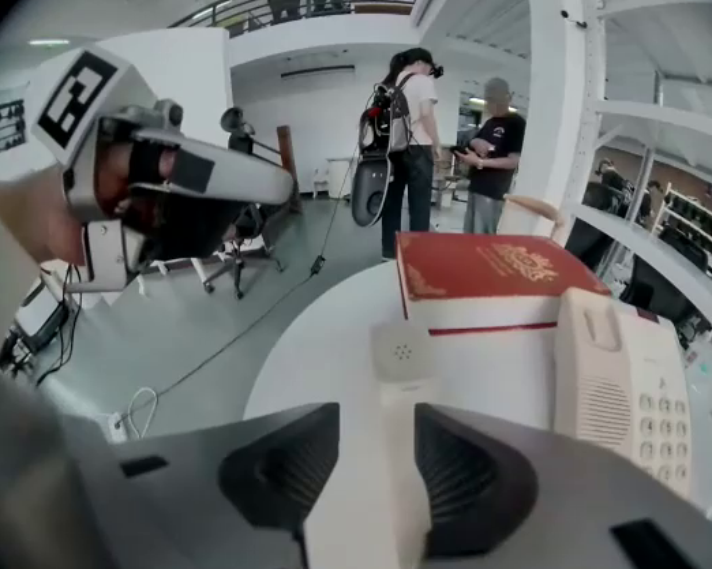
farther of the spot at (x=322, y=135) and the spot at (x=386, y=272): the spot at (x=322, y=135)
